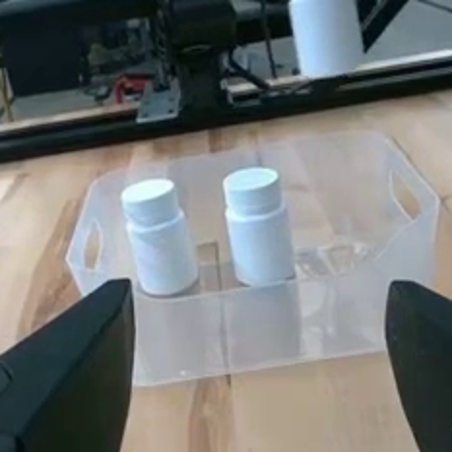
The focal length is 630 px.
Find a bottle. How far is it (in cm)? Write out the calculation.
Position in the image: (163, 249)
Edge pixels: (130, 245), (188, 230)
Apparent size = √((188 − 130)² + (245 − 230)²) = 60 px
Physical size ≈ 4.1 cm
Depth = focal length × physical size ÷ apparent size = 630 × 4.1 ÷ 60 = 43.0 cm
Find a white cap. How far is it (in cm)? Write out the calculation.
Position in the image: (253, 183)
Edge pixels: (226, 195), (280, 186)
Apparent size = √((280 − 226)² + (195 − 186)²) = 55 px
Physical size ≈ 3.5 cm
Depth = focal length × physical size ÷ apparent size = 630 × 3.5 ÷ 55 = 40.1 cm
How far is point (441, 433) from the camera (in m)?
0.086
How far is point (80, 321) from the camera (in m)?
0.087
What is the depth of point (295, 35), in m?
0.408
